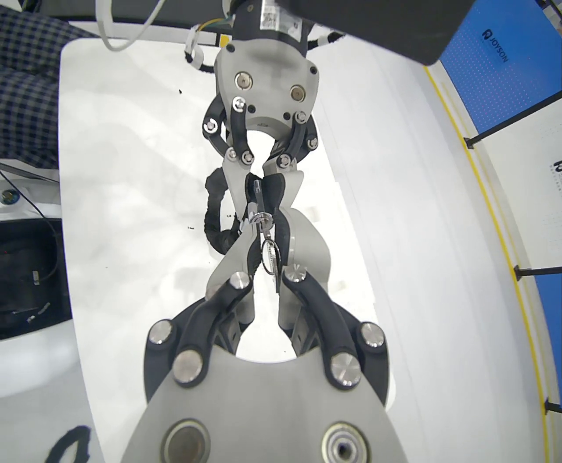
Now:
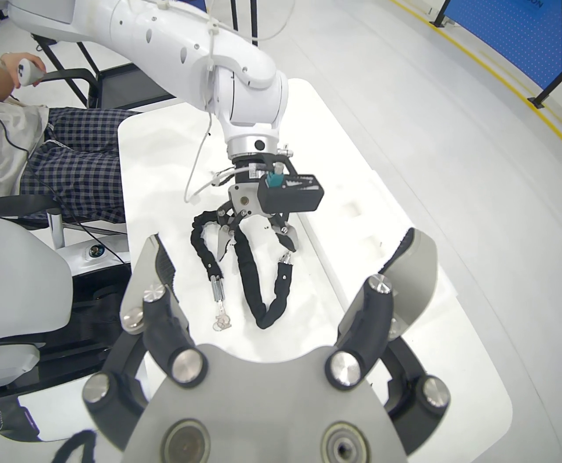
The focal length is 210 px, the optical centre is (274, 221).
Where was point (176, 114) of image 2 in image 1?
[142, 53]
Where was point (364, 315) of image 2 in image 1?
on the gripper
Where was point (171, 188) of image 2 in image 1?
[124, 147]
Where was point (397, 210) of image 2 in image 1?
[348, 223]
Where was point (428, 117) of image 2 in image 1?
[384, 131]
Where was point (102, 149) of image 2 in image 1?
[34, 70]
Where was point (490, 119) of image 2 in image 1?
[430, 148]
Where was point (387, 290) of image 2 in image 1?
moved
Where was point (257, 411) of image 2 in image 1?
on the gripper
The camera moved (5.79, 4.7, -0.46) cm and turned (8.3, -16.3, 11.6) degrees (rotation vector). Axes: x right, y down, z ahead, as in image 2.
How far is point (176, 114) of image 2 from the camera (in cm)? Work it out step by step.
Same point in image 1: (142, 53)
Lens distortion: too large to triangulate
Depth: about 60.2 cm
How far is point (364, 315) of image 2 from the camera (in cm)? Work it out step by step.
Same point in image 1: it moves with the camera, so can't triangulate
Depth: about 7.3 cm
